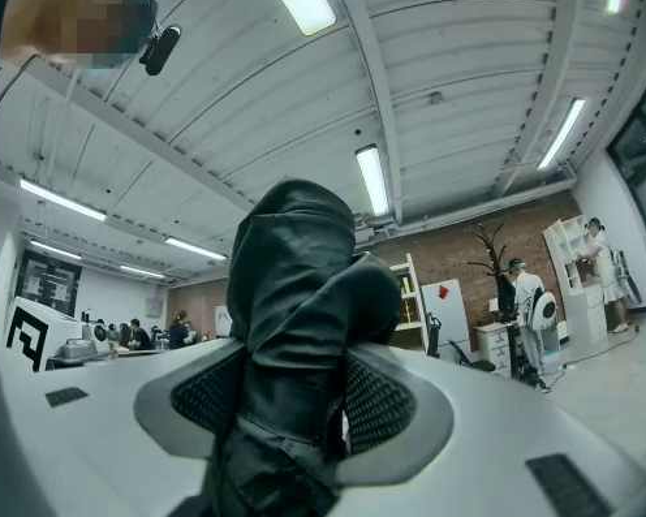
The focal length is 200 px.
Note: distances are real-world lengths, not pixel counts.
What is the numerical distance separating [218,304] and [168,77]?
4350 millimetres

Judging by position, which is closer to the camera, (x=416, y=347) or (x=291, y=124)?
(x=291, y=124)

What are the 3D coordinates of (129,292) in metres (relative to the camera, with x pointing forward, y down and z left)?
(3.589, 1.009, 4.816)

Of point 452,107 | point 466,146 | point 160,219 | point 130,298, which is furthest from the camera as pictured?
point 130,298

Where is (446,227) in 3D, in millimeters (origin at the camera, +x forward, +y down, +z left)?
(3015, -473, -2041)

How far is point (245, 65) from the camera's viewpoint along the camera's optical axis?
871 millimetres

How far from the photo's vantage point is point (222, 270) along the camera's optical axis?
13.957ft

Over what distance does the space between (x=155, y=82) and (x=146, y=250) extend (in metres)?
3.536

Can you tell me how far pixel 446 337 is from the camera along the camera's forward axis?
2.238 m

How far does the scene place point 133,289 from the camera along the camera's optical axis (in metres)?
3.691

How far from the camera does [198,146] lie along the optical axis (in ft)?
4.540

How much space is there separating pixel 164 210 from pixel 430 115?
10.759ft

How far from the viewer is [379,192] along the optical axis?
1948 millimetres

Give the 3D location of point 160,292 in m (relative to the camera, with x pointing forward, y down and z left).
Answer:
(4.385, 1.061, 4.442)

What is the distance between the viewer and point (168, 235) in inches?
105.99

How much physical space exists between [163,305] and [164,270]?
1.341 metres

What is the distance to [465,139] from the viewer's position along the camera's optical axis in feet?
5.701

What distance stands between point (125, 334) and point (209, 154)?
3.516 metres

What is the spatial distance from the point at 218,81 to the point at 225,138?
529mm

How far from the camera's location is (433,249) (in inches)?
119.05

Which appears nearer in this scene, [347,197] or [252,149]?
[252,149]

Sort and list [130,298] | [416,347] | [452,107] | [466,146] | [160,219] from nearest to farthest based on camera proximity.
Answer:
1. [452,107]
2. [466,146]
3. [160,219]
4. [416,347]
5. [130,298]
